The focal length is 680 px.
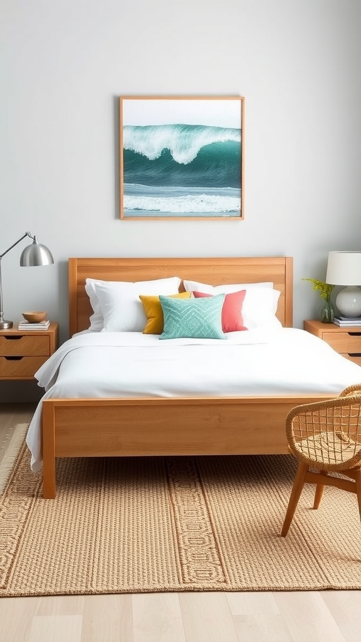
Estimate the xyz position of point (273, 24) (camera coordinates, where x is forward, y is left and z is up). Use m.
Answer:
(4.54, -0.62, 1.97)

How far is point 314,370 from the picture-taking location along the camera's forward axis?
3182mm

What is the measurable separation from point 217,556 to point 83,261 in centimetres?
260

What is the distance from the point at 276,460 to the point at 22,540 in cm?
145

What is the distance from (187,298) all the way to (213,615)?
232 centimetres

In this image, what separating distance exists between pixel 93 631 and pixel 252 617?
478mm

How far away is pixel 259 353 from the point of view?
3.46 metres

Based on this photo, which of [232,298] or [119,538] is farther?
[232,298]

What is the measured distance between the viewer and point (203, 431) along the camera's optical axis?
3.01 meters

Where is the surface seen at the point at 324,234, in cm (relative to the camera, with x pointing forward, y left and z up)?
(475, -101, 60)

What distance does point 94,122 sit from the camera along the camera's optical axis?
15.0 ft

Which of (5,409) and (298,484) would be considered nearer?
(298,484)

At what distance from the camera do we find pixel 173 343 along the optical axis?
3748 millimetres

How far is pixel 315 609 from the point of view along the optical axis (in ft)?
6.95

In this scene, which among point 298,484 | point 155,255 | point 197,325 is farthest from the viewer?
point 155,255

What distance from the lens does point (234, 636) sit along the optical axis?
198cm

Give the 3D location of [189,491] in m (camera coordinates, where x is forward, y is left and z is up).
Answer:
(3.08, -0.04, -0.77)

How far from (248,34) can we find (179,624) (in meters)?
3.78

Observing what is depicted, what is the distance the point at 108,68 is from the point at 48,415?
2608 mm

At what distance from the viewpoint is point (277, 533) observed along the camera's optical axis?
2627mm

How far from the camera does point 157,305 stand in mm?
4176

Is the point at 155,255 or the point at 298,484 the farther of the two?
the point at 155,255

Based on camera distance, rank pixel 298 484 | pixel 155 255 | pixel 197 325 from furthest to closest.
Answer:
pixel 155 255 > pixel 197 325 > pixel 298 484
